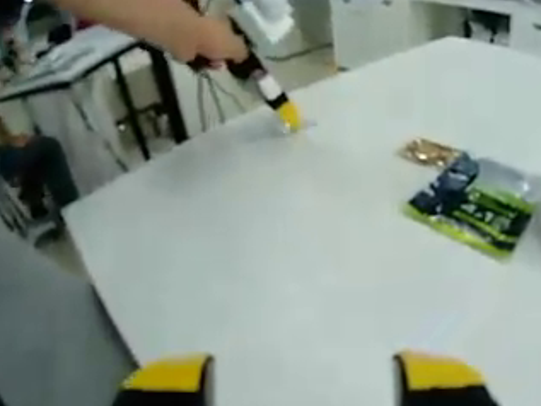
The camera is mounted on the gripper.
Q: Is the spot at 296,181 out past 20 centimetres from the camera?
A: Yes
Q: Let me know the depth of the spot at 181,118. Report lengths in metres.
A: 0.823
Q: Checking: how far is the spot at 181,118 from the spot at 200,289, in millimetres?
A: 617
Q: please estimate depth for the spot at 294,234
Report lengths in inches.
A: 12.9
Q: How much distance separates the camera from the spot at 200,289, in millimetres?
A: 292
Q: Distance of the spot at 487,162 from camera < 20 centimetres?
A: No
